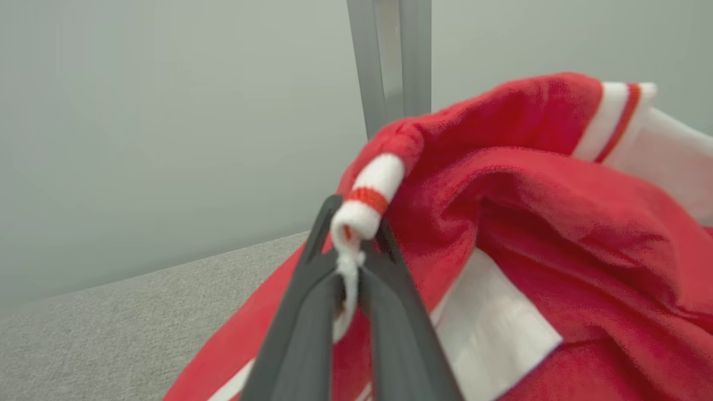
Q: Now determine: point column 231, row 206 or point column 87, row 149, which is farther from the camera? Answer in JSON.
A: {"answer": "point column 231, row 206"}
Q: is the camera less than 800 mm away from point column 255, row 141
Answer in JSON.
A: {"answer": true}
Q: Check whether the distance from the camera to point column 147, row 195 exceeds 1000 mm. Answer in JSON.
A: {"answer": false}
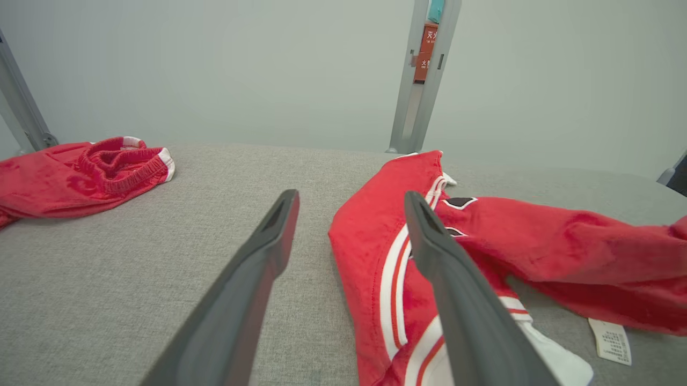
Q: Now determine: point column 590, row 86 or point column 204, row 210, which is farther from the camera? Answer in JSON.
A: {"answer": "point column 590, row 86"}
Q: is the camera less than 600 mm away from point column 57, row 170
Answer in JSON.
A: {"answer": true}
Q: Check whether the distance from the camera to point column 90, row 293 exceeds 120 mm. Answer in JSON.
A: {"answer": true}
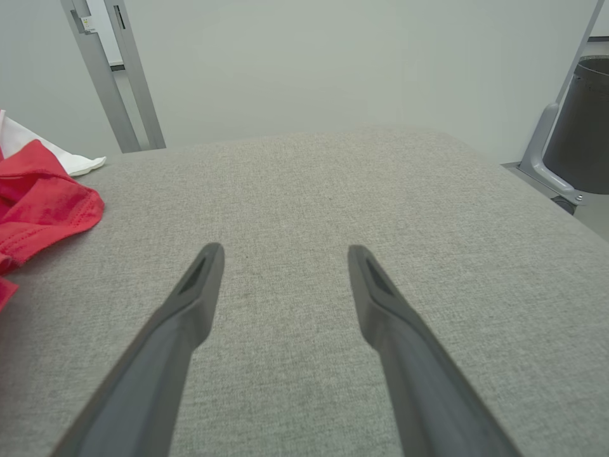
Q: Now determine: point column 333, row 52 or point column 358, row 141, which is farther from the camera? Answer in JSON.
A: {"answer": "point column 333, row 52"}
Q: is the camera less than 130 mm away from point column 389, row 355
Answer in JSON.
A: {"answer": true}
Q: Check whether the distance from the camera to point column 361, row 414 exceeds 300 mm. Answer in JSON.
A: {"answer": false}
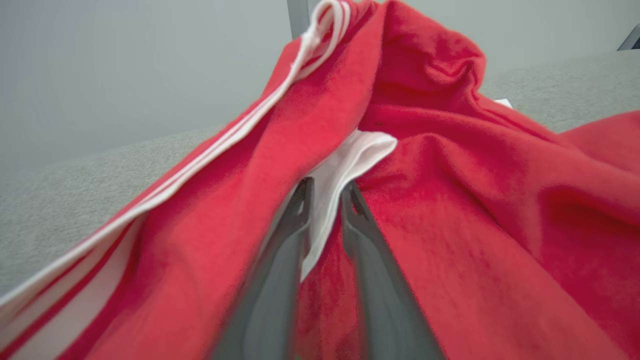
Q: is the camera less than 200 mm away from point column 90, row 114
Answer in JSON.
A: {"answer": false}
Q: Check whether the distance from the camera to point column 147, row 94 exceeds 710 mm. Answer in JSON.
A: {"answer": false}
